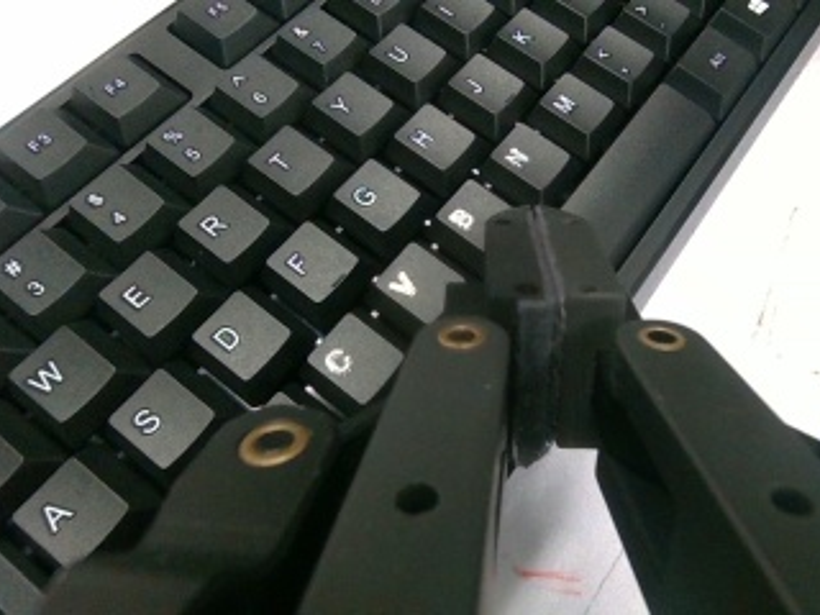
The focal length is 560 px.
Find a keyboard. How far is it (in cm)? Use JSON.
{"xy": [221, 211], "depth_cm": 10.9}
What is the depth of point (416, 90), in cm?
12.5
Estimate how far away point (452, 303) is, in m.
0.092
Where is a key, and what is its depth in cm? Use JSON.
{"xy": [75, 377], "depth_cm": 9.6}
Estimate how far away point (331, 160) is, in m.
0.115
